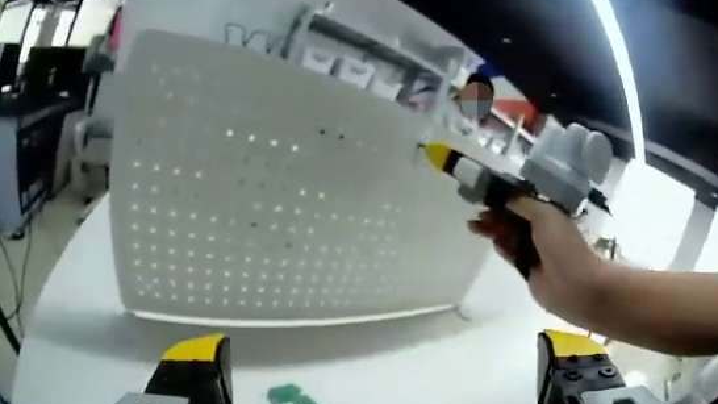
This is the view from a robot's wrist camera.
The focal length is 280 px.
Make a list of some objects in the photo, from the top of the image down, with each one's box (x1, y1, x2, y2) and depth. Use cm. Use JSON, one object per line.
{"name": "metal shelf", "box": [308, 13, 448, 79], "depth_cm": 197.9}
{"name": "white perforated board", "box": [110, 32, 488, 325], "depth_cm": 29.5}

